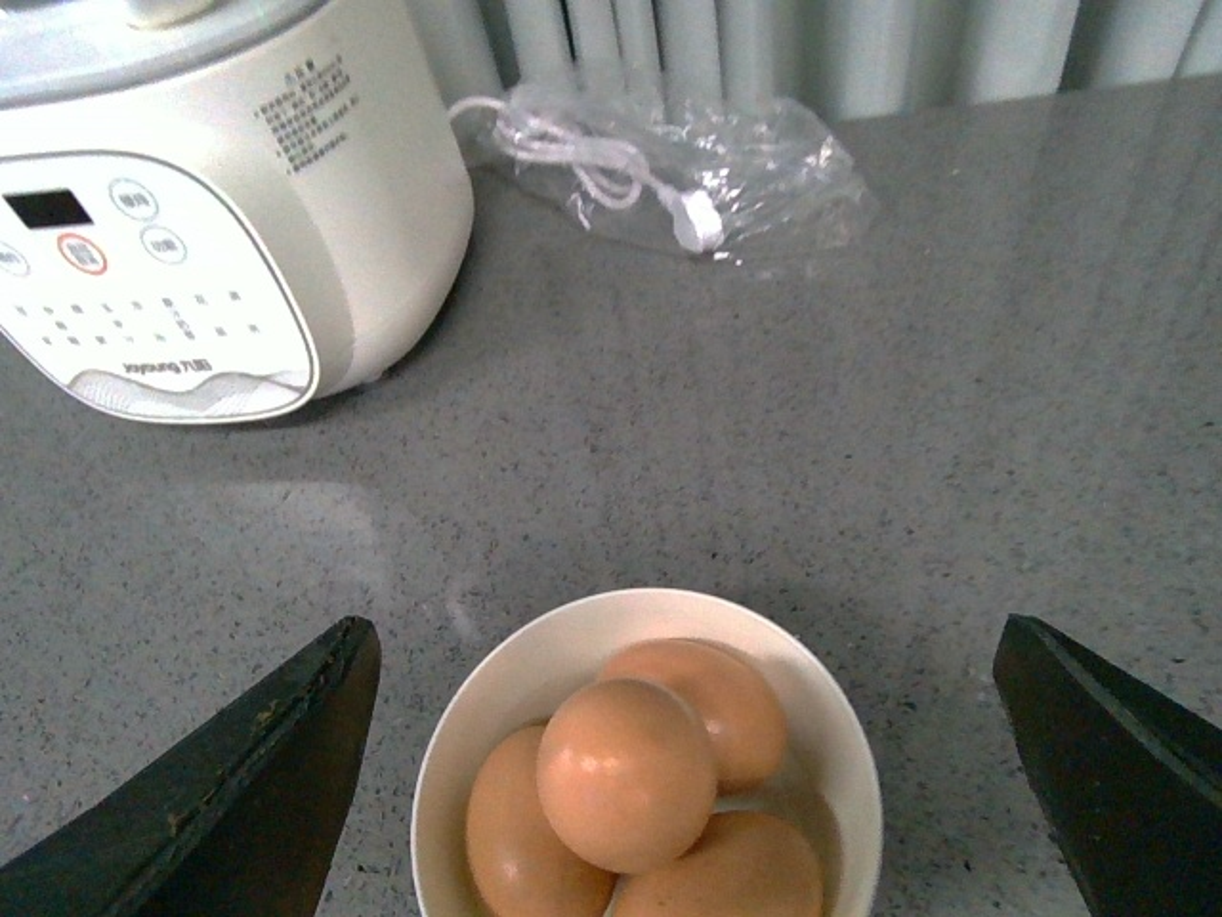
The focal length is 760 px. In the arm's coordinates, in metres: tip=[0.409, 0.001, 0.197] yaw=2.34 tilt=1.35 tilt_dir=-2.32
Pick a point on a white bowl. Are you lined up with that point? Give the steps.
White bowl: at (499, 694)
Going straight down, the gripper lands at: (732, 901)
Gap right in the image ≈ -0.062 m
Gap up in the image ≈ 0.057 m
Image right, in the arm's axes = (cos(yaw), sin(yaw)) = (cos(2.34), sin(2.34)) = (-0.696, 0.718)
Image up, in the arm's axes = (-sin(yaw), cos(yaw)) = (-0.718, -0.696)
Move = gap right * image right + gap up * image up = -0.062 * (-0.696, 0.718) + 0.057 * (-0.718, -0.696) = (0.002, -0.084) m
Goal = tip + move = (0.409, 0.001) + (0.002, -0.084) = (0.411, -0.083) m
Length of the move = sqrt(0.002^2 + (-0.084)^2) = 0.084 m
Lined up (within 0.02 m)? 0.084 >= 0.02, so no
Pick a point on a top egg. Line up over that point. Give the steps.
Top egg: at (623, 770)
Going straight down, the gripper lands at: (732, 901)
Gap right in the image ≈ -0.019 m
Gap up in the image ≈ 0.015 m
Image right, in the arm's axes = (cos(yaw), sin(yaw)) = (cos(2.34), sin(2.34)) = (-0.696, 0.718)
Image up, in the arm's axes = (-sin(yaw), cos(yaw)) = (-0.718, -0.696)
Move = gap right * image right + gap up * image up = -0.019 * (-0.696, 0.718) + 0.015 * (-0.718, -0.696) = (0.002, -0.024) m
Goal = tip + move = (0.409, 0.001) + (0.002, -0.024) = (0.411, -0.023) m
Length of the move = sqrt(0.002^2 + (-0.024)^2) = 0.024 m
Lined up already (within 0.02 m)? 0.024 >= 0.02, so no
